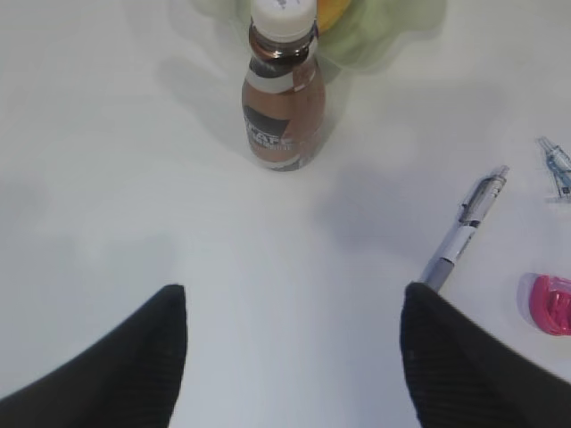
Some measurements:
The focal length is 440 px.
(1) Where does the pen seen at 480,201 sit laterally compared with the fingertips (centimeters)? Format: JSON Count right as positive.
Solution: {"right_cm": 14.7}
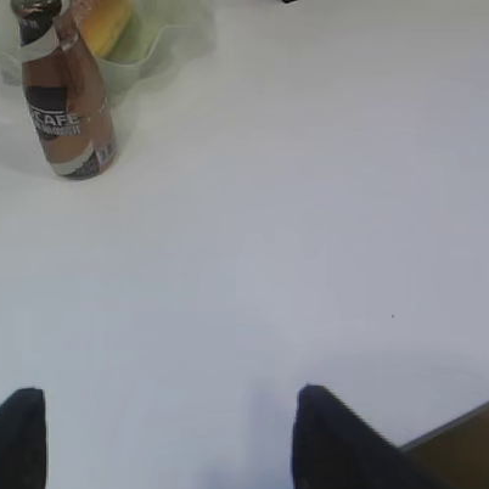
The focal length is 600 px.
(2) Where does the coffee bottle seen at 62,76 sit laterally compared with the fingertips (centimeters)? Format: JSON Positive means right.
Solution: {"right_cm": -6.9}
